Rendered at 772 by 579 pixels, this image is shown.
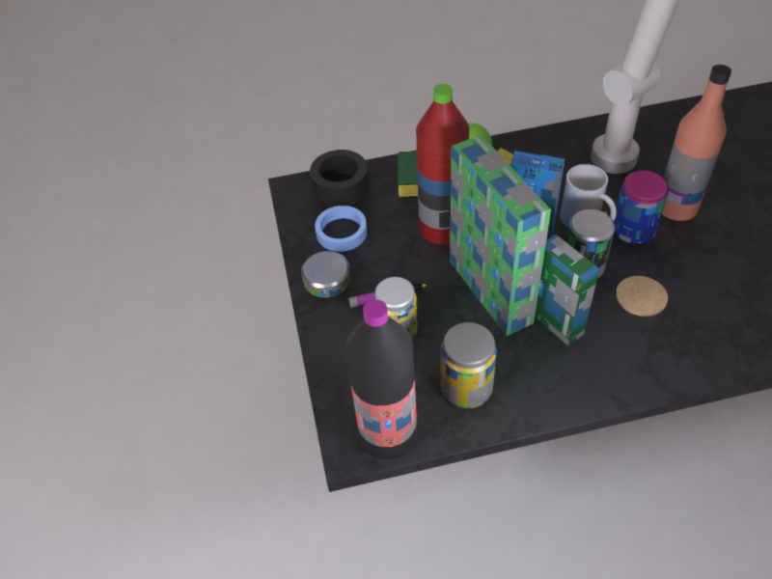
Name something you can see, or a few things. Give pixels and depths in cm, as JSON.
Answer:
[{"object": "mug", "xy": [583, 198], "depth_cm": 138.4}]

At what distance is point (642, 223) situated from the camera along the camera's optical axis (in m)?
1.372

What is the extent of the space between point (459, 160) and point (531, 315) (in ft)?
0.941

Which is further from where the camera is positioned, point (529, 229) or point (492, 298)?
point (492, 298)

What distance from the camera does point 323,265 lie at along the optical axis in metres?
1.379

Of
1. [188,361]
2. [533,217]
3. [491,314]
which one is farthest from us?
[188,361]

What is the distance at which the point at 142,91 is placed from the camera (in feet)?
9.433

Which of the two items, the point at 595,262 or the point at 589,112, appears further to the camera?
the point at 589,112

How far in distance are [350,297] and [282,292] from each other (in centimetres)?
90.8

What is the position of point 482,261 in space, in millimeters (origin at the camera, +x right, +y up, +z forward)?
(156, 46, 1275)

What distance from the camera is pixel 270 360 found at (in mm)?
2088

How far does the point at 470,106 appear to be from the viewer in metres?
2.717

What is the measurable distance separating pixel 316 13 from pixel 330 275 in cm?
209.1

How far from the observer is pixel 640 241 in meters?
1.408

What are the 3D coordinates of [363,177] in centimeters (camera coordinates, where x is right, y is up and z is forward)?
(-4.3, 21.5, 149.9)

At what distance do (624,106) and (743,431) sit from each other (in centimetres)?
91.5

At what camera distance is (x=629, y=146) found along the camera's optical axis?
1515mm

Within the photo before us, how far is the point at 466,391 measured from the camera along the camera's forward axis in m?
1.178
